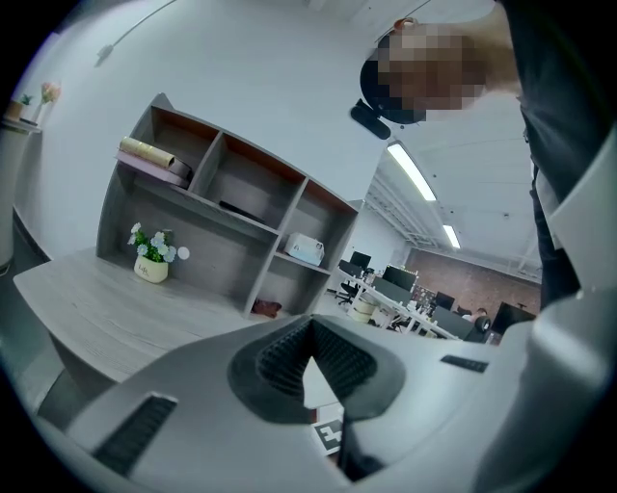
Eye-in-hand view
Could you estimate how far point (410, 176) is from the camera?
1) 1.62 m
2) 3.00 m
1) 1.62 m
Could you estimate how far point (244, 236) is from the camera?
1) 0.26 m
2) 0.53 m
2) 0.53 m
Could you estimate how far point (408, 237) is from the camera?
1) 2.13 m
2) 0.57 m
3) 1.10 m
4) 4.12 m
4) 4.12 m
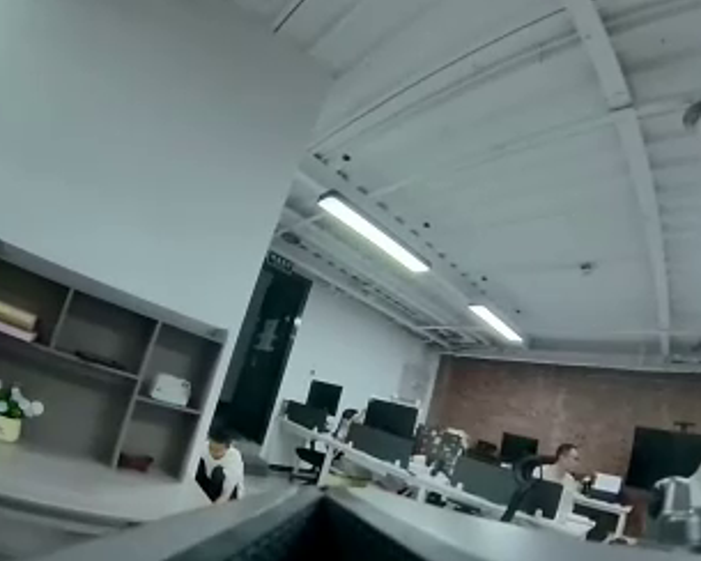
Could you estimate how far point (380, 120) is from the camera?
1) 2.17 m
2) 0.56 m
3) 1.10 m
1) 2.17 m
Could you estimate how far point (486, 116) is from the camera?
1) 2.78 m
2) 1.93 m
2) 1.93 m
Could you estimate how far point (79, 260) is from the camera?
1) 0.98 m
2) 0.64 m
1) 0.98 m
